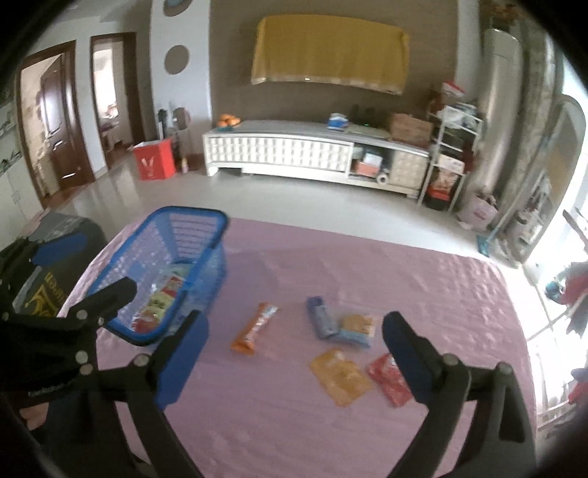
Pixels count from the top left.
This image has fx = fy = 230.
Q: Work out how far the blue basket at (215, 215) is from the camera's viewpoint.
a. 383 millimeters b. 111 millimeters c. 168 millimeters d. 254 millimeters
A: a.
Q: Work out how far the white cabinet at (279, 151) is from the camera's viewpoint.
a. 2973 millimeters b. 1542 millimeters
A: b.
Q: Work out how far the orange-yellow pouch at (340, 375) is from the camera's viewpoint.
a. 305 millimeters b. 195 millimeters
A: a.
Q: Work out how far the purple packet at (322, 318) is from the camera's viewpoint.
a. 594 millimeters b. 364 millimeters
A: b.
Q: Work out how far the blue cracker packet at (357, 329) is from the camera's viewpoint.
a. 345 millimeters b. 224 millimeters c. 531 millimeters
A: a.
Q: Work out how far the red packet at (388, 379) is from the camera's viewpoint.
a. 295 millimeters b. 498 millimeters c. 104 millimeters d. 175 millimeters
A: a.
